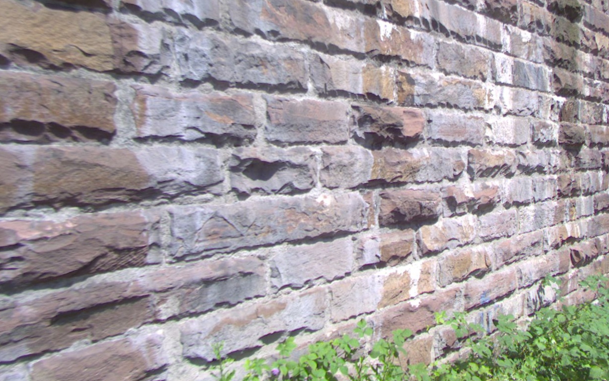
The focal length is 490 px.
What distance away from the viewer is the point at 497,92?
3.19m

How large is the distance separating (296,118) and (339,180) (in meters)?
0.40

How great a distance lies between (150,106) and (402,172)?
139 cm

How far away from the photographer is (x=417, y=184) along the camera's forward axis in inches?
106

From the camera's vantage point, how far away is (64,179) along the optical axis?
60.2 inches

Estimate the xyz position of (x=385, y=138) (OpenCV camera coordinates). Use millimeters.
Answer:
(415, -252, 2481)

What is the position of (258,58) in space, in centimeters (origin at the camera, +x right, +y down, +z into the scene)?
(-18, -50, 194)

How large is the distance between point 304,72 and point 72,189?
0.99 m

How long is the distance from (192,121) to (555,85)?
3.15 m

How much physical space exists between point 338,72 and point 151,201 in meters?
1.02

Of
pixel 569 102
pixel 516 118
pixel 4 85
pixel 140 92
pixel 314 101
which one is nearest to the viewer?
pixel 4 85

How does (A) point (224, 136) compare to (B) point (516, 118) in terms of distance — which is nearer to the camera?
(A) point (224, 136)

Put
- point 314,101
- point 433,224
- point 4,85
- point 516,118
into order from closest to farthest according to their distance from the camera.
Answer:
point 4,85
point 314,101
point 433,224
point 516,118

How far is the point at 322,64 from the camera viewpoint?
2.20 metres

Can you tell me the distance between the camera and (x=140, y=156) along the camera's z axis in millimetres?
1631

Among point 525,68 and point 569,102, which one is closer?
point 525,68

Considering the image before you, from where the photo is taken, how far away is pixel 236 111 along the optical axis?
179 cm

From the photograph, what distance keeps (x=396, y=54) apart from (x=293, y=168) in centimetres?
90

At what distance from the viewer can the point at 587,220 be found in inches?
168

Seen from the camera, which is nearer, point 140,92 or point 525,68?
point 140,92

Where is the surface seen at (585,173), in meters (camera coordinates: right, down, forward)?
(2.48, -0.14, 4.18)

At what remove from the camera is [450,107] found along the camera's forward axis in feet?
9.34

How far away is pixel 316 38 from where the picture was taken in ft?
7.07
